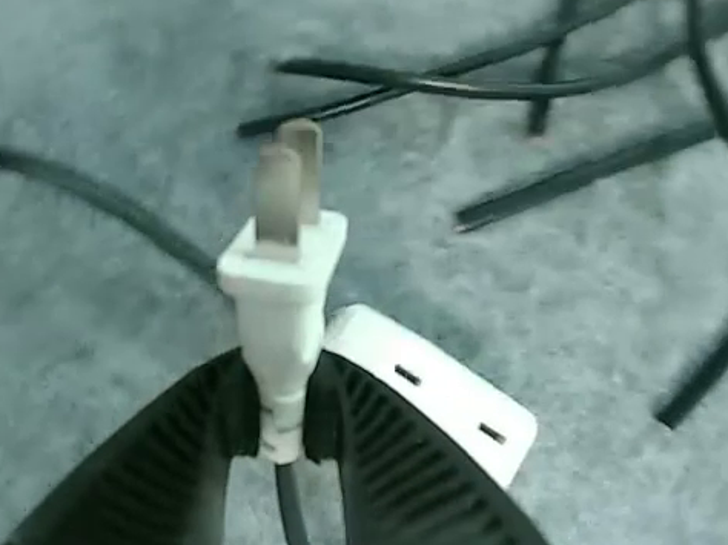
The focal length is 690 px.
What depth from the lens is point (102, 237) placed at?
15.4 centimetres

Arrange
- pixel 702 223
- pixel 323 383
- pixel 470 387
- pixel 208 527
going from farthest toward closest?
pixel 702 223 > pixel 470 387 > pixel 323 383 > pixel 208 527

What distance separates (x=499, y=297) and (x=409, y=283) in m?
0.022

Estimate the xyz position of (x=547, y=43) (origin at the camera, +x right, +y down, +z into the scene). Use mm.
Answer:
(44, -55, 166)

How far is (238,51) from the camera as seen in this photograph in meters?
0.160

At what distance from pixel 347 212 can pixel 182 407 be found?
7.2 centimetres

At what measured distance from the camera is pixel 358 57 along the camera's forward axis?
0.537ft

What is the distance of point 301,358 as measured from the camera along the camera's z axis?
10.0 centimetres

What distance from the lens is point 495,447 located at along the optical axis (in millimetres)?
145

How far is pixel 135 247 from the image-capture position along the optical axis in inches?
6.11

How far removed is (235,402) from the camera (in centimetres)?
10.7

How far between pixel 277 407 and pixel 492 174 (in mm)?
84

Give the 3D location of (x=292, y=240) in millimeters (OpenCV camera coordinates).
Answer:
(-9, -4, 83)

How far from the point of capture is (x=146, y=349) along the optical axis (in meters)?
0.155

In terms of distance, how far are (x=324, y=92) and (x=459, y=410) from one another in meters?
0.079

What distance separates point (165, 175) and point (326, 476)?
0.255 ft

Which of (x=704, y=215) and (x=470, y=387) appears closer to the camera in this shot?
(x=470, y=387)

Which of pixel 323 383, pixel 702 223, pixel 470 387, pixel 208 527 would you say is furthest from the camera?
pixel 702 223

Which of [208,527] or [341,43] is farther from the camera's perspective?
[341,43]

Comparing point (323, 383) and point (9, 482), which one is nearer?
point (323, 383)

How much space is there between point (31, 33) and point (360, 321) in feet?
0.329

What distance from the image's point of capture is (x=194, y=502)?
0.296 feet

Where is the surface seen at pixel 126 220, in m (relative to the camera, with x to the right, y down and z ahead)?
(-0.054, -0.012, 0.155)
